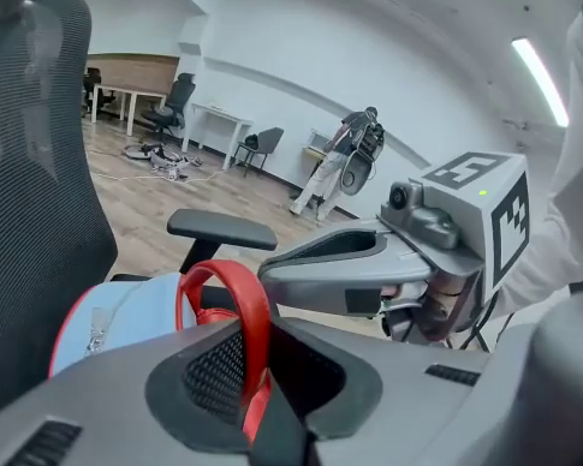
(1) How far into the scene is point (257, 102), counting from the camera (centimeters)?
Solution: about 236.5 centimeters
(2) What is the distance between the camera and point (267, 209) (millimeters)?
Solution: about 2029 millimeters
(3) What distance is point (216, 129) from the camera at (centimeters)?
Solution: about 259.7 centimeters
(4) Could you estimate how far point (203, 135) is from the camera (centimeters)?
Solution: about 264.8 centimeters
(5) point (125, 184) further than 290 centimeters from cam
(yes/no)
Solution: no
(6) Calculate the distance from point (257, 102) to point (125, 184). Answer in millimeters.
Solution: about 2199 millimeters
